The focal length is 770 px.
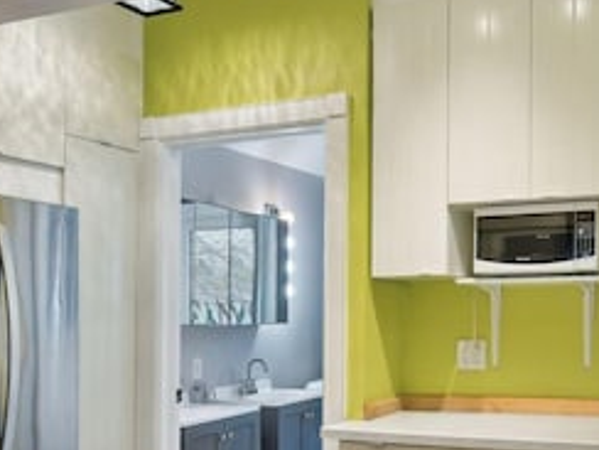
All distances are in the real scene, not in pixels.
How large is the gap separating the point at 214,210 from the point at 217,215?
0.04 m

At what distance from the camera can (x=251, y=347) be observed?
5223 millimetres

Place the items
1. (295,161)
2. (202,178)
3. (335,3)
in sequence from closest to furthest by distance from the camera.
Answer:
(335,3)
(202,178)
(295,161)

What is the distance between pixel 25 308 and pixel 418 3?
71.8 inches

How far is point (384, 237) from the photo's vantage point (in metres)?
3.04

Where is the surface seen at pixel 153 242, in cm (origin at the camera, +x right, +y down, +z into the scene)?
(-61, 9, 352)

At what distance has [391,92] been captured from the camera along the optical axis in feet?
10.2

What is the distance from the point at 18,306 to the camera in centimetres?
280

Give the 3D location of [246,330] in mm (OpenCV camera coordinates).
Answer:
(-328, 712, 5185)

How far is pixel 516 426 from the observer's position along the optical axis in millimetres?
2660

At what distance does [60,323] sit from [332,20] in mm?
1599

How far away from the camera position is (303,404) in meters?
4.78

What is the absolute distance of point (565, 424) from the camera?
2.68 metres

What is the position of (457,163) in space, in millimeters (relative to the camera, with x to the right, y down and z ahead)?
(610, -230, 2918)

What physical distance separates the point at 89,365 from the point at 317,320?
3238 millimetres

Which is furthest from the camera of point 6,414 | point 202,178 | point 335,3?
point 202,178

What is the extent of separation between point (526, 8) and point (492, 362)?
54.7 inches

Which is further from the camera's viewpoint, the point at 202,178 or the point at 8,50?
the point at 202,178

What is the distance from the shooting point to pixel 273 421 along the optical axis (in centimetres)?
443

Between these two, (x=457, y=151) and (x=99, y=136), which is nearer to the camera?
(x=457, y=151)

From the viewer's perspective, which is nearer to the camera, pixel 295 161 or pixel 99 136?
pixel 99 136

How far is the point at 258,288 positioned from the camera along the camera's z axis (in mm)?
5181

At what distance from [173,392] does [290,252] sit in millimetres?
2427
